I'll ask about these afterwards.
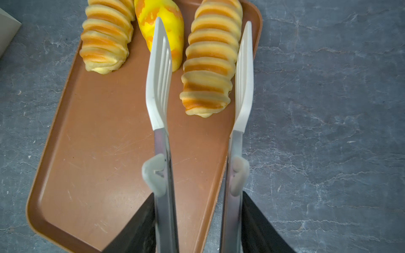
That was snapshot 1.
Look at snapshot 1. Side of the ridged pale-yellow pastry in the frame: left.
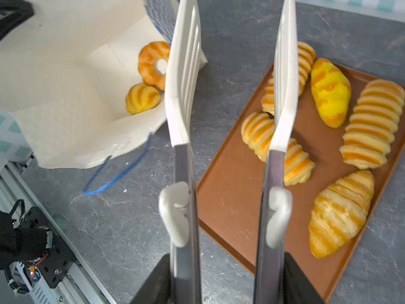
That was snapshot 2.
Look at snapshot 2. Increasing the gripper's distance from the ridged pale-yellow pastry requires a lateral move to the left.
